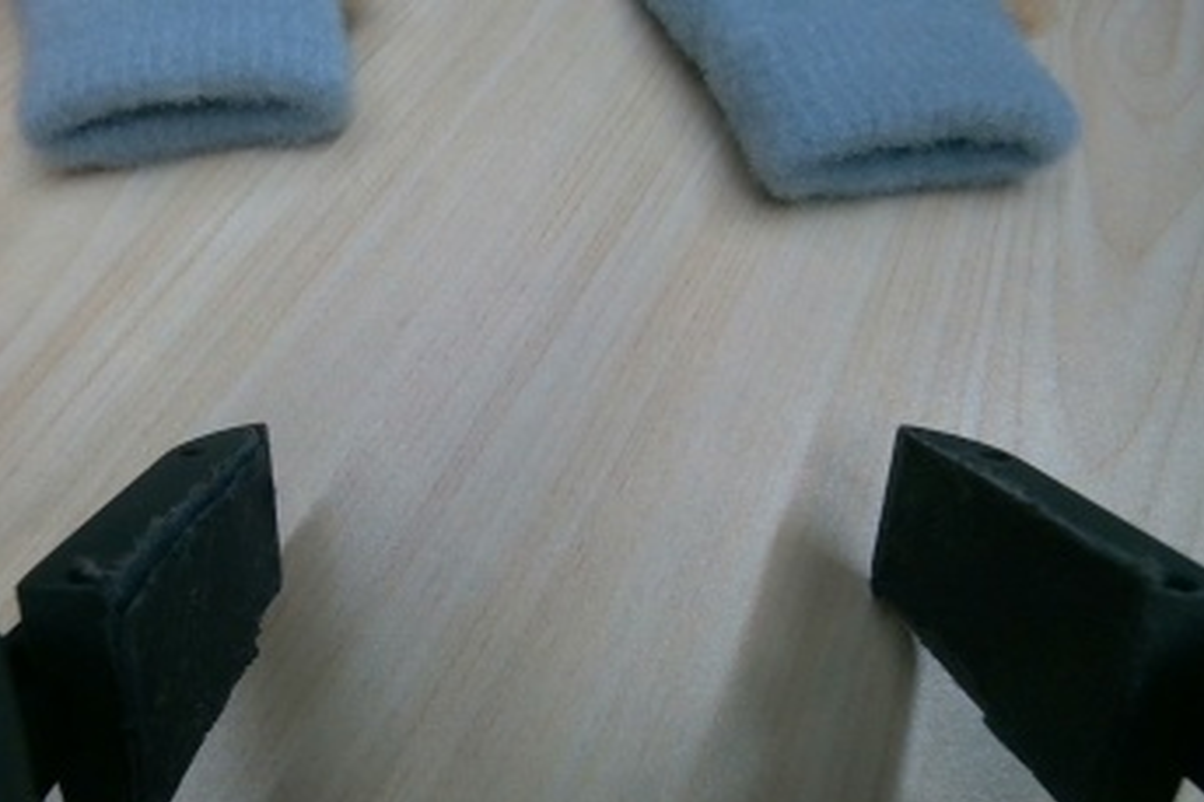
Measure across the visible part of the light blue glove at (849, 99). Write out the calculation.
Physical size ≈ 5.7 cm
Opposite edges: (719, 99), (1065, 99)
Apparent size = 1065 - 719 = 346 px
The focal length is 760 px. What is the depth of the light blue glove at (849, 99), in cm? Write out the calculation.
Distance from the camera = focal length × physical size / apparent size = 760 × 5.7 / 346 = 12.5 cm
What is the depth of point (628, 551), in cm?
10.6
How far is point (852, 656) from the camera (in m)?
0.099
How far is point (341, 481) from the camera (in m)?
0.110
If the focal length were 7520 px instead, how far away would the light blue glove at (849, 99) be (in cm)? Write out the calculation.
Distance from the camera = focal length × physical size / apparent size = 7520 × 5.7 / 346 = 123.9 cm
